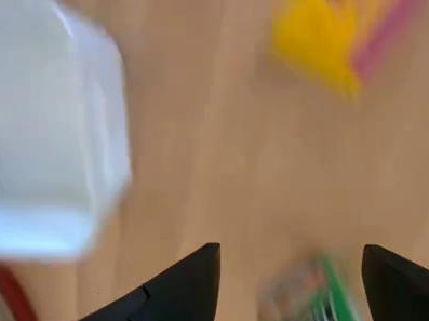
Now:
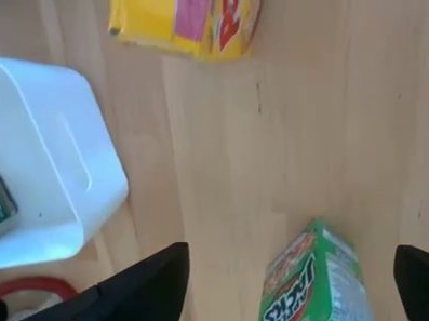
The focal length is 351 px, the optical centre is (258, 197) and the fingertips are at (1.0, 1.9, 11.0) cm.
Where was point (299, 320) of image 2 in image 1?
out of view
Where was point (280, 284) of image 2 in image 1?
[286, 318]
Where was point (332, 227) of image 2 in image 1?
[334, 265]
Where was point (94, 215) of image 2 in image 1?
[105, 201]
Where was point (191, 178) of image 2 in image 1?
[206, 185]
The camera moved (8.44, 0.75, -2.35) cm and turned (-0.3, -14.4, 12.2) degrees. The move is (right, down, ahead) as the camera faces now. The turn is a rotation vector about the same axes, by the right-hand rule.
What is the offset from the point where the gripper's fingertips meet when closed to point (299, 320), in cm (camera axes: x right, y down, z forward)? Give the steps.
In image 1: out of view, so can't triangulate
Depth by eye ≈ 21.2 cm
Right of the camera = (x - centre x) · depth / focal length = (299 - 258) · 21.2 / 351 = 2.5 cm
Down from the camera = (y - centre y) · depth / focal length = (320 - 197) · 21.2 / 351 = 7.4 cm
Offset = (right, down, depth) - fingertips = (2.5, 7.4, 21.2) - (1.0, 1.9, 11.0) = (1.5, 5.5, 10.2) cm
Between the fingers? no
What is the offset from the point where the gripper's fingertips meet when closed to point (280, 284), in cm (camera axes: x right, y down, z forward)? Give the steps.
In image 1: (286, 318)
Lens distortion: small
Corrected for the turn = (286, 318) rotated by (0.3, 14.4, -12.2) degrees = (405, 305)
Shift in x = 405 - 280 = 125 px
Pixels from centre = 405 - 258 = 147 px
Depth = (focal length · move right - pixels from centre · move ahead) / shift = (351 · 8.44 - 147 · (-2.35)) / 125 = (2962.44 - (-345.45)) / 125 = 3307.89 / 125 = 26.5 cm
Right of the camera = (x - centre x) · depth / focal length = (280 - 258) · 26.5 / 351 = 1.7 cm
Down from the camera = (y - centre y) · depth / focal length = (284 - 197) · 26.5 / 351 = 6.6 cm
Offset = (right, down, depth) - fingertips = (1.7, 6.6, 26.5) - (1.0, 1.9, 11.0) = (0.7, 4.7, 15.5) cm
Between the fingers? no
